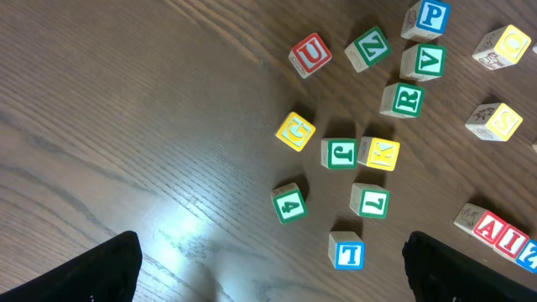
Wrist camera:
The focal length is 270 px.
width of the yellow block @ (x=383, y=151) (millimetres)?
30mm or so.
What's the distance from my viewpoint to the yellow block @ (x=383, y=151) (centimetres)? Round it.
Depth: 27cm.
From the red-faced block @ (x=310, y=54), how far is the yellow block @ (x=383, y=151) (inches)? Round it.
Roughly 5in in a straight line.
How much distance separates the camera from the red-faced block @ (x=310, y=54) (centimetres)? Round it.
About 26cm.
